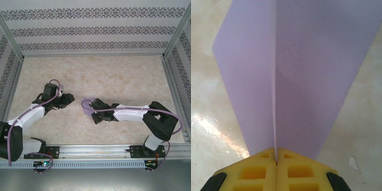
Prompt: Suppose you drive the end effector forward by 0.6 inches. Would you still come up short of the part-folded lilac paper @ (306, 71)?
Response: Yes.

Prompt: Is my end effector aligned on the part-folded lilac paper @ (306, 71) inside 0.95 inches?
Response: No.

